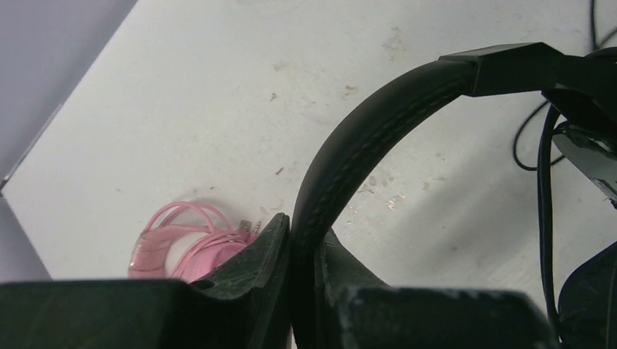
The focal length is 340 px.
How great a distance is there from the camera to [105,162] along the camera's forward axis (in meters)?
0.510

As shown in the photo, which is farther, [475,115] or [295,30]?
[295,30]

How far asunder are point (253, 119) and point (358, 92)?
0.440 feet

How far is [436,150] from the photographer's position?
347mm

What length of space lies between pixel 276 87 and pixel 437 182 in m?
0.220

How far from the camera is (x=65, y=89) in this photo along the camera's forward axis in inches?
21.78

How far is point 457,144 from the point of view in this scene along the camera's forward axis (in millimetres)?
340

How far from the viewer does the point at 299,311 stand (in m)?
0.108

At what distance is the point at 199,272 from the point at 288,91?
228mm

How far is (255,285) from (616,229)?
35.6 cm

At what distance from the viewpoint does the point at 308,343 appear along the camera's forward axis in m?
0.108

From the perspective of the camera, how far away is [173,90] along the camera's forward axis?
0.474 metres

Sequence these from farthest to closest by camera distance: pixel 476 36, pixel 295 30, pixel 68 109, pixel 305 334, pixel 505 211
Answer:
1. pixel 68 109
2. pixel 295 30
3. pixel 476 36
4. pixel 505 211
5. pixel 305 334

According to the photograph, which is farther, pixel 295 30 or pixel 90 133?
pixel 90 133

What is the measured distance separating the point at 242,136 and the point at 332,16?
0.179 metres

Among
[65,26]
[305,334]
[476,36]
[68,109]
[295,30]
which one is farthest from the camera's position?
[68,109]

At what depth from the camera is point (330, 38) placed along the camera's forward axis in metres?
0.398

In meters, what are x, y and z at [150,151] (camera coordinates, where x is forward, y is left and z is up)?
(0.480, 0.223, 0.032)

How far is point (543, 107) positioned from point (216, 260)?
0.348 meters

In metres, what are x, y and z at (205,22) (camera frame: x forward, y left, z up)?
(0.464, 0.139, 0.206)

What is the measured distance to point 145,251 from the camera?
424mm

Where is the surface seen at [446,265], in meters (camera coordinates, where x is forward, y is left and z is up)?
(0.334, -0.139, -0.091)

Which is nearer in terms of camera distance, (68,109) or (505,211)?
(505,211)
